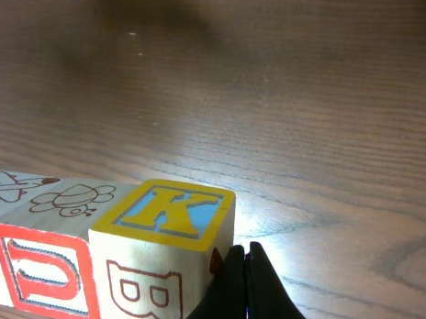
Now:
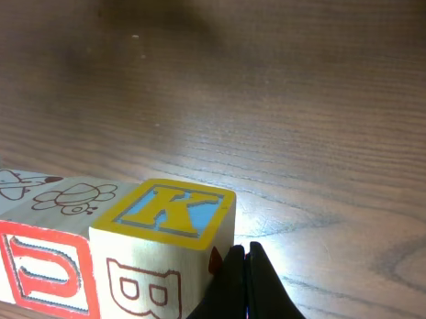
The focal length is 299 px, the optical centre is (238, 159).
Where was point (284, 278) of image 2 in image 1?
[283, 278]
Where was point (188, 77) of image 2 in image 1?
[186, 75]
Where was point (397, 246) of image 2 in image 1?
[398, 246]
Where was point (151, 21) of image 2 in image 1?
[148, 18]
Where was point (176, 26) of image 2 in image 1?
[174, 23]
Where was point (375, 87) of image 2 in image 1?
[376, 85]
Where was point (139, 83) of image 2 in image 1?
[136, 82]
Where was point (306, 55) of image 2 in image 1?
[306, 53]
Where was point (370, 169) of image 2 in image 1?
[371, 168]
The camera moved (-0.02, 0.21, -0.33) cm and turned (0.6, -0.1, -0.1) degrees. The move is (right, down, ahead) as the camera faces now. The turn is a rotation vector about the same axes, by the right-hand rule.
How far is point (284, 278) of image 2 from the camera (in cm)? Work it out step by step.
In image 1: (283, 278)
Lens distortion: small
Corrected for the turn = (283, 278) rotated by (-0.6, 0.1, 0.1) degrees = (284, 282)
Disparity in y = 282 − 278 = 4 px, too small to triangulate
Depth ≈ 25.6 cm
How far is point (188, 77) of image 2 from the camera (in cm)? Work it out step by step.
In image 1: (186, 75)
Lens distortion: small
Corrected for the turn = (186, 75) rotated by (-0.6, 0.1, 0.1) degrees = (187, 78)
Disparity in x = 187 − 188 = -1 px, too small to triangulate
Depth ≈ 24.8 cm
